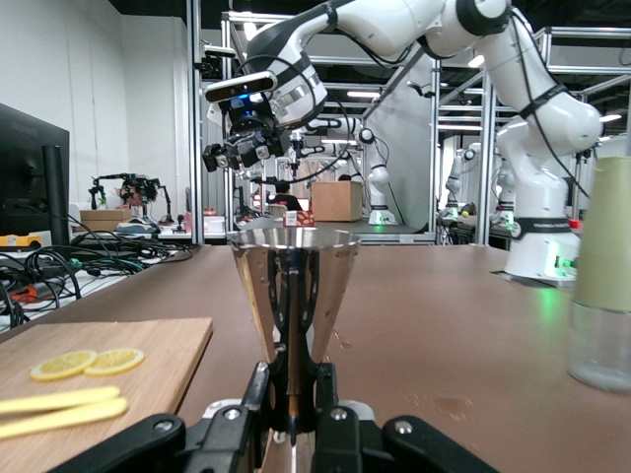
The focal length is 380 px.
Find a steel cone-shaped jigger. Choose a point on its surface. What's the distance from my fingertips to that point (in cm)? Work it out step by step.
Where the fingertips would meet: at (295, 384), depth ≈ 16.4 cm
Steel cone-shaped jigger: at (294, 270), depth ≈ 11.4 cm
Forward = object depth − fingertip depth = 11.4 − 16.4 = -5.0 cm
Right of the fingertips ≈ 0.3 cm
Down from the fingertips ≈ -5.3 cm
Distance = √(forward² + right² + down²) = √((-5.0)² + 0.3² + (-5.3)²) = 7.3 cm
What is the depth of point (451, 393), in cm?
37.8
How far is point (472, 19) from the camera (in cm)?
65.7
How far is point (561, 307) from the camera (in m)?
0.680
